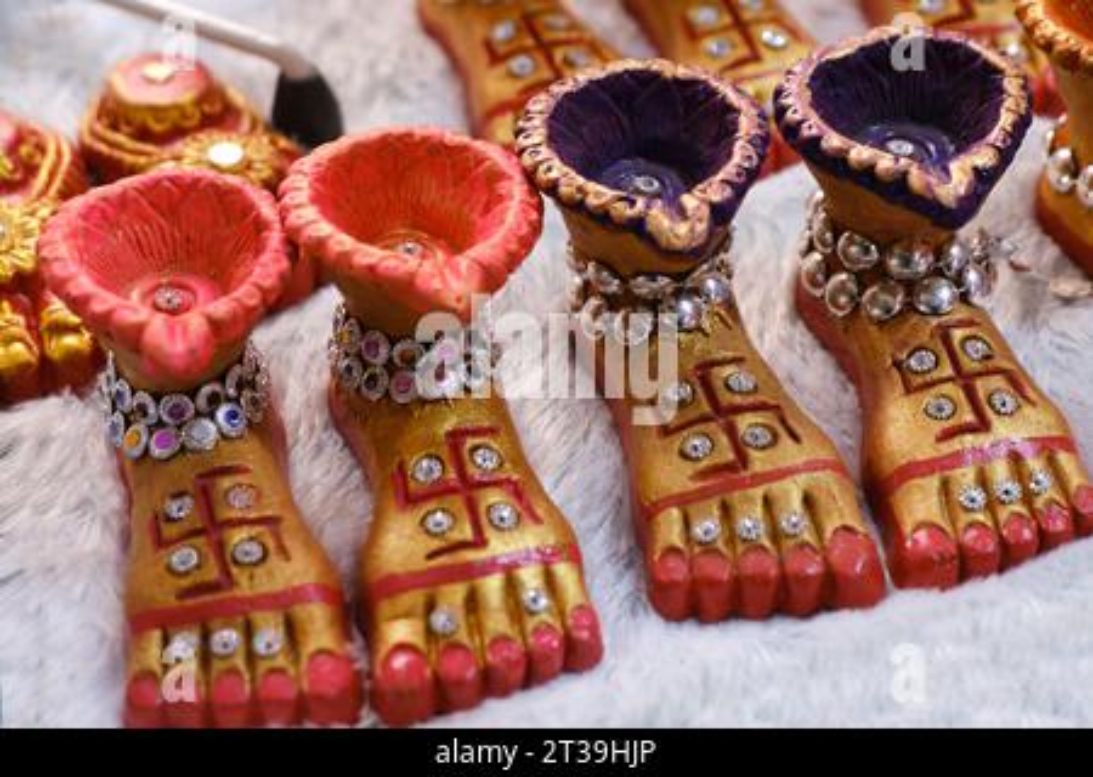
Whats the length of the pink lotus-shaped bowl rim located at [406, 202]
[a] 126 mm
[b] 85 mm
[c] 58 mm
-> [c]
How long is it, the terracotta lamp located at [438, 421]?
[a] 64 mm
[b] 126 mm
[c] 247 mm
-> [b]
Quick one: depth of the pink lotus-shaped bowl rim located at [406, 202]?
[a] 314 mm
[b] 591 mm
-> [b]
